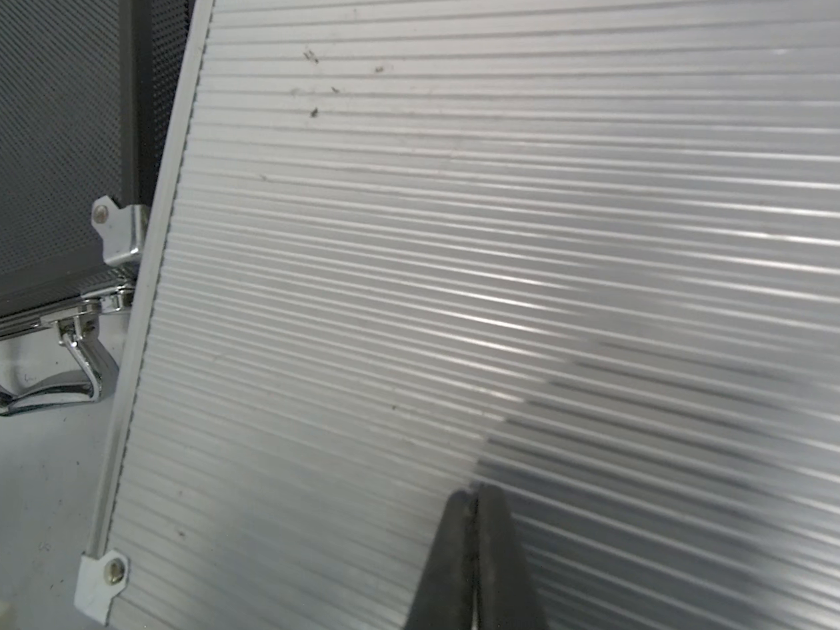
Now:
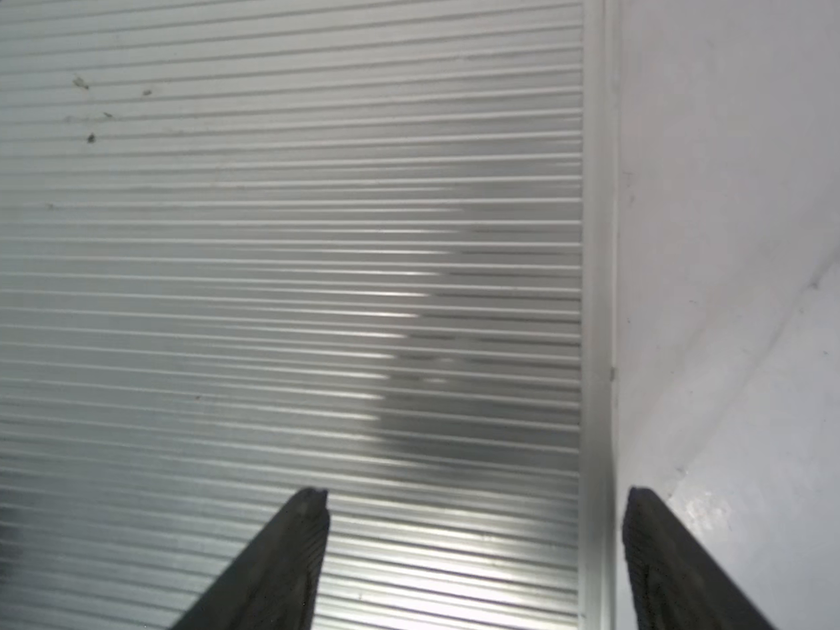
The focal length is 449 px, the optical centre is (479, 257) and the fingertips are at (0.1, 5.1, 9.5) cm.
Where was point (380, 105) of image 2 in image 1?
[660, 99]
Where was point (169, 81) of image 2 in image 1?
[404, 59]
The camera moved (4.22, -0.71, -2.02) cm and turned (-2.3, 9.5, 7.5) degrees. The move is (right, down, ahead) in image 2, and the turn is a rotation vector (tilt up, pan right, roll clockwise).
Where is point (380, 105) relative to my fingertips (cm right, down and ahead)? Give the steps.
In image 1: (660, 99)
Lens distortion: small
With the camera's turn undone = (660, 99) rotated by (2.3, -9.5, -7.5) degrees = (558, 70)
Parallax in x = 558 - 380 = 178 px
Pixels from centre = 558 - 479 = 79 px
Depth = (focal length × move right - pixels from centre × move ahead) / parallax = (449 × 4.22 - 79 × (-2.02)) / 178 = (1894.78 - (-159.58)) / 178 = 2054.36 / 178 = 11.5 cm
Right of the camera ≈ -2.5 cm
Down from the camera ≈ -3.6 cm
From the fingertips = (right, down, depth) - fingertips = (-2.5, -3.6, 11.5) - (0.1, 5.1, 9.5) = (-2.6, -8.7, 2.0) cm
Between the fingers? no
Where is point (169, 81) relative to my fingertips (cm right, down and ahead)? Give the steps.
In image 1: (404, 59)
Lens distortion: small
With the camera's turn undone = (404, 59) rotated by (2.3, -9.5, -7.5) degrees = (294, 44)
Parallax in x = 294 - 169 = 125 px
Pixels from centre = 294 - 479 = -185 px
Depth = (focal length × move right - pixels from centre × move ahead) / parallax = (449 × 4.22 - (-185) × (-2.02)) / 125 = (1894.78 - 373.7) / 125 = 1521.08 / 125 = 12.2 cm
Right of the camera ≈ -8.4 cm
Down from the camera ≈ -4.4 cm
From the fingertips = (right, down, depth) - fingertips = (-8.4, -4.4, 12.2) - (0.1, 5.1, 9.5) = (-8.5, -9.5, 2.7) cm
Between the fingers? no
